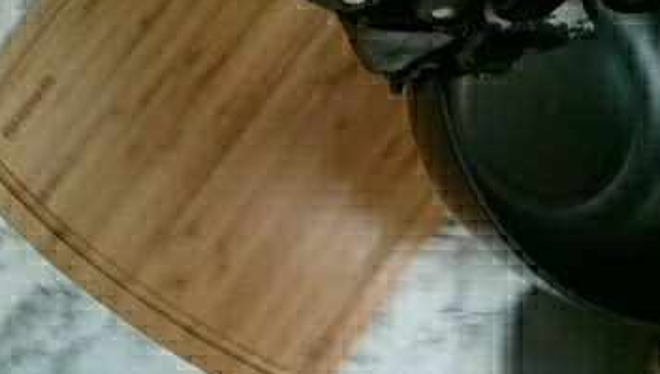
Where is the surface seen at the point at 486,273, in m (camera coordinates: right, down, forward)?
(0.104, 0.058, 0.392)

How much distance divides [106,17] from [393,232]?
0.235 m

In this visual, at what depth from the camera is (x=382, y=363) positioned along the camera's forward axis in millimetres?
385

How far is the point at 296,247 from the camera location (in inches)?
14.75

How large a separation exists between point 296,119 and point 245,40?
62 millimetres

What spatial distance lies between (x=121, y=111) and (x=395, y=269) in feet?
0.676

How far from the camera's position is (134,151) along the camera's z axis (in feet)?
1.222

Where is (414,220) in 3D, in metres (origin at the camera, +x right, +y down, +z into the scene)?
(0.055, 0.022, 0.382)

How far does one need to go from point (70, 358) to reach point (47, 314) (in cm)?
3.2

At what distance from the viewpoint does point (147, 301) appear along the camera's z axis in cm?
36.9

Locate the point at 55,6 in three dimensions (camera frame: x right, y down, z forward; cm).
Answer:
(-18.1, -11.9, 37.8)

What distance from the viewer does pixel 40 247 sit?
1.203ft

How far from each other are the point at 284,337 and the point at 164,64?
0.194 metres

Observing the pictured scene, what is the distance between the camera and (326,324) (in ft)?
1.227

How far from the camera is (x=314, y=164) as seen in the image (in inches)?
14.89

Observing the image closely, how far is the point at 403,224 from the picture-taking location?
0.381 m

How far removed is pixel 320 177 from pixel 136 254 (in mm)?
128

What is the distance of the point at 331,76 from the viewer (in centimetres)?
38.3
